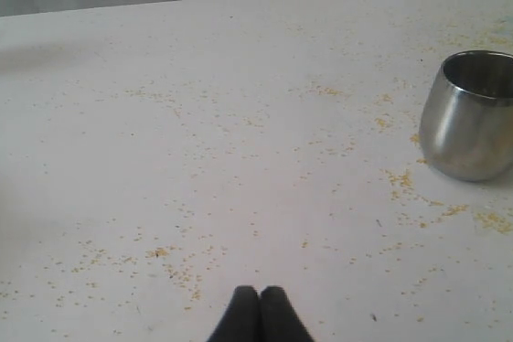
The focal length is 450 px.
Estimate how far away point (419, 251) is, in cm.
29.6
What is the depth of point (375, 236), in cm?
30.7
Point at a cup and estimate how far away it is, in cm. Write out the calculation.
Location: (484, 104)
Endpoints: (458, 179), (500, 53)
Apparent size = √((500 − 458)² + (179 − 53)²) = 133 px
True size ≈ 9.3 cm
Distance = focal length × true size / apparent size = 450 × 9.3 / 133 = 31.5 cm
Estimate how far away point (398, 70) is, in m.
0.47
